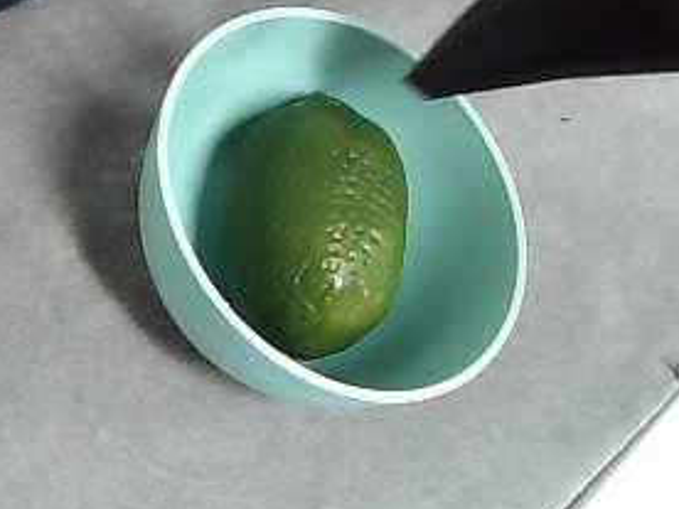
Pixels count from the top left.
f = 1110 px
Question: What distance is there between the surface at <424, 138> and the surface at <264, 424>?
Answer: 10 cm

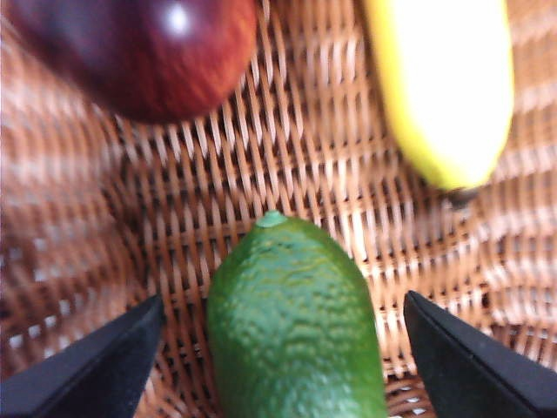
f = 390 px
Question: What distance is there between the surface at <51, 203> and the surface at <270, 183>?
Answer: 8 cm

